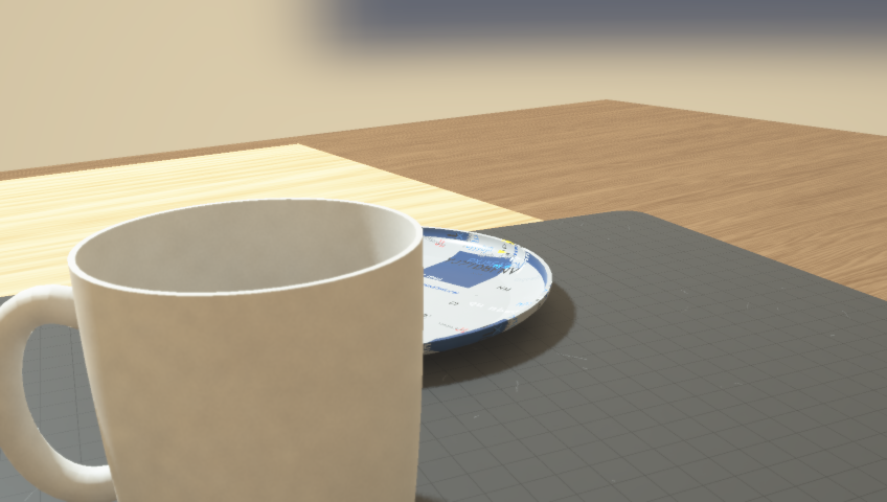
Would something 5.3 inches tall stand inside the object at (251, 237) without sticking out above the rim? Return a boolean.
False
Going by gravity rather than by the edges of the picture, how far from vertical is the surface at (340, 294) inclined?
1°.
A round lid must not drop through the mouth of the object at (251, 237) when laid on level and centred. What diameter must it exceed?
3.3 inches.
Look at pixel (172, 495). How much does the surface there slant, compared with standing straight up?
4°.
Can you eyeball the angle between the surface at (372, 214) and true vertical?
1°.
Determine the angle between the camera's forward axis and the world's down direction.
73°.
